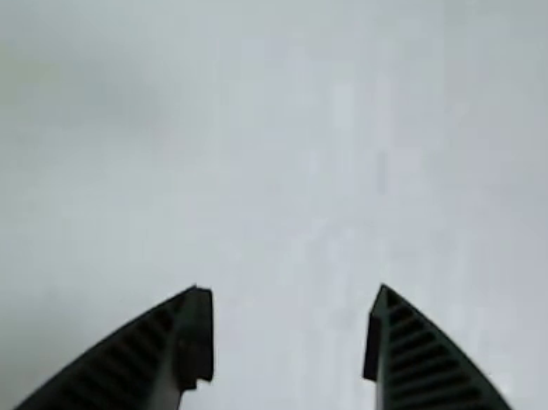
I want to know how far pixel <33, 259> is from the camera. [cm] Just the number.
21
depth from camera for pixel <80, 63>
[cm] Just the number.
19
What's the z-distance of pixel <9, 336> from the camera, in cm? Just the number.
22
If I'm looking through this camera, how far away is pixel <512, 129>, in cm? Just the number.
19
